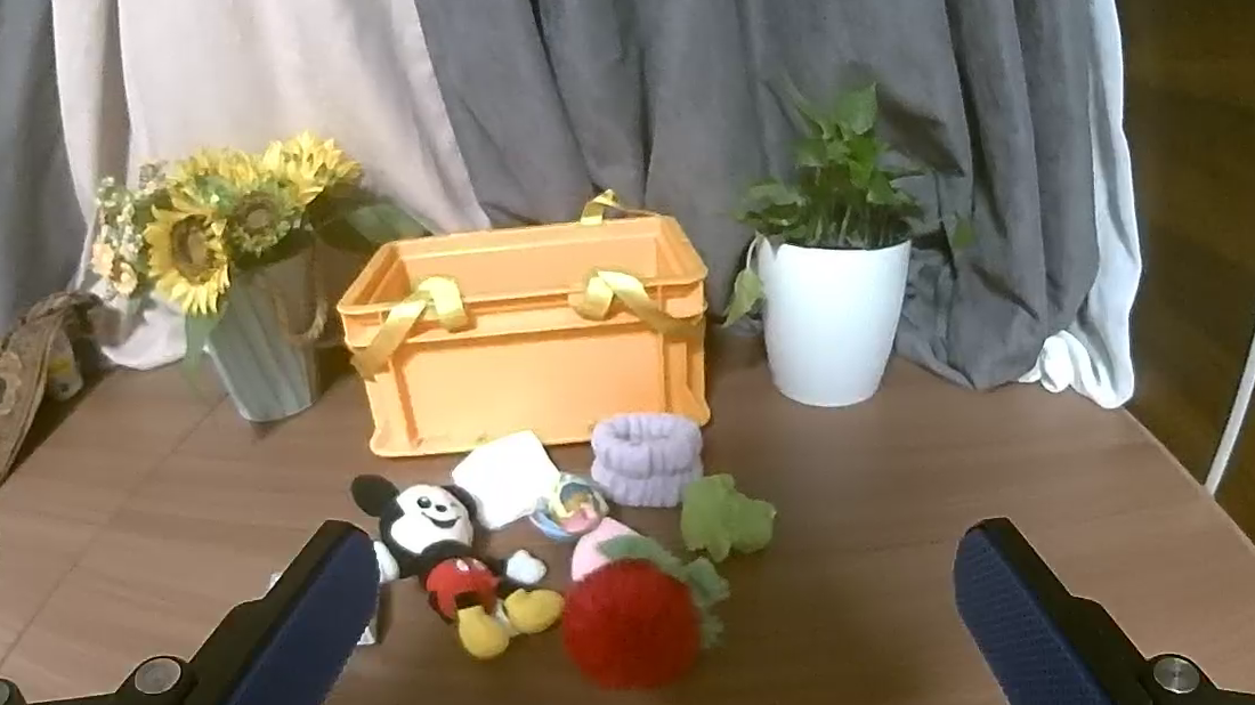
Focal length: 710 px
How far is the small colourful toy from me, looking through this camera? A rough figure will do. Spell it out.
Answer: forty-four centimetres
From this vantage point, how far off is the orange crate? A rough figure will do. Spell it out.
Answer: fifty-four centimetres
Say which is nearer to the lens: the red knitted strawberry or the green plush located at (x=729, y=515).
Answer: the red knitted strawberry
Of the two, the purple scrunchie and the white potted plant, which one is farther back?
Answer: the white potted plant
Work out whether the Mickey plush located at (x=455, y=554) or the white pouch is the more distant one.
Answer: the white pouch
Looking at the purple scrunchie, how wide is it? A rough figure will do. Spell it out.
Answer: eight centimetres
